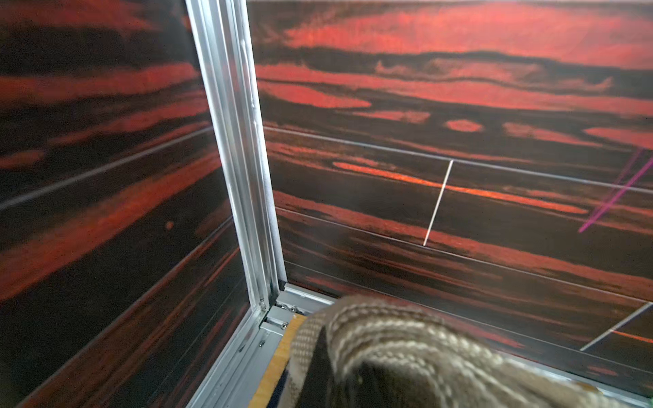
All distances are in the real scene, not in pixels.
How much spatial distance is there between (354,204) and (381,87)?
12.7cm

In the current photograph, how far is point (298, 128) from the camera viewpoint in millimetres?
260

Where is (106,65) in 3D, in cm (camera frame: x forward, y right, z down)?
(14.9, -14.8, -8.6)

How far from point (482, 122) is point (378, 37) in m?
0.11

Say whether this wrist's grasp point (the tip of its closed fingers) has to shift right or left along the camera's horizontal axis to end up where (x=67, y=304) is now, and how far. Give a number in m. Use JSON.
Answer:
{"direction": "left", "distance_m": 0.179}

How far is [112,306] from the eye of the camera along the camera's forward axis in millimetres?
181

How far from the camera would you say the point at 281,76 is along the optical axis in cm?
23.5

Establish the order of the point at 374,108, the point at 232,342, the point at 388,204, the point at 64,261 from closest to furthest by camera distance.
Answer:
the point at 64,261 → the point at 374,108 → the point at 388,204 → the point at 232,342

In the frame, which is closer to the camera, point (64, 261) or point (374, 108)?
point (64, 261)

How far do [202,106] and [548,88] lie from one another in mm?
296

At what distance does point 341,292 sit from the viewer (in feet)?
1.27

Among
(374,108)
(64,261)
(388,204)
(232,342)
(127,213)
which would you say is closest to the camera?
(64,261)

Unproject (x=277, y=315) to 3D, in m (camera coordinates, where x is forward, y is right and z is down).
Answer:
(0.363, -0.087, 0.163)

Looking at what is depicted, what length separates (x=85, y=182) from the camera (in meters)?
0.15

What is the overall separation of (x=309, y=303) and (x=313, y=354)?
0.33m

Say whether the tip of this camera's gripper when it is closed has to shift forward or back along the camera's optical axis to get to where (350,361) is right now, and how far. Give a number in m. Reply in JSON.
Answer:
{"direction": "back", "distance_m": 0.023}

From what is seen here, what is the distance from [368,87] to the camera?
21.4 cm

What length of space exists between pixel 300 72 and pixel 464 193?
0.20m

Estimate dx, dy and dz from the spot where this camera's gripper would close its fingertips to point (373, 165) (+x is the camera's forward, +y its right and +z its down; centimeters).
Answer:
(15.7, 4.5, -9.2)

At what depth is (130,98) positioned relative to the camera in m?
0.17

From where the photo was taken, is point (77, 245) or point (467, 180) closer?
point (77, 245)

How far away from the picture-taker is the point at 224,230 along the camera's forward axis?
0.29m

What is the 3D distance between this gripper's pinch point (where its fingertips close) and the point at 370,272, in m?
0.26

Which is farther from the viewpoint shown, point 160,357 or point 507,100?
point 160,357

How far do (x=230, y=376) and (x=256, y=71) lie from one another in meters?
0.36

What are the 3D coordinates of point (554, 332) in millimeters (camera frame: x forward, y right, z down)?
(282, 274, 147)

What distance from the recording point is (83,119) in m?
0.14
